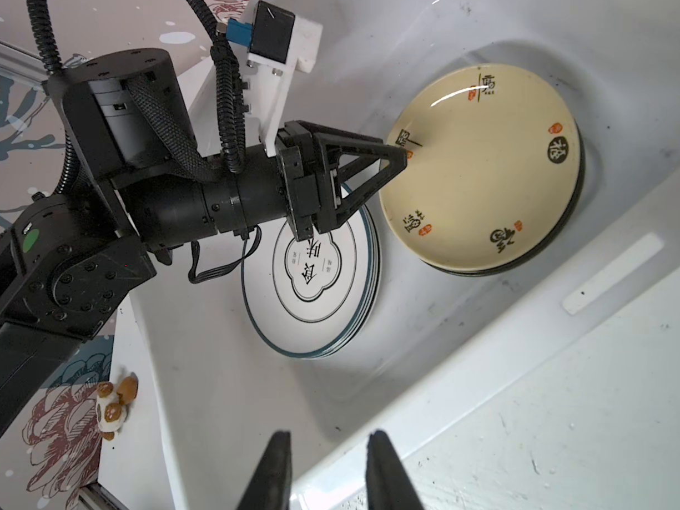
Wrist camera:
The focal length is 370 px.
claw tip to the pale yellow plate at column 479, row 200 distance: 25.2 cm
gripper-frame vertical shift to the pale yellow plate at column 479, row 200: 2.4 cm down
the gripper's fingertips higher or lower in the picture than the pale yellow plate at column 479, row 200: lower
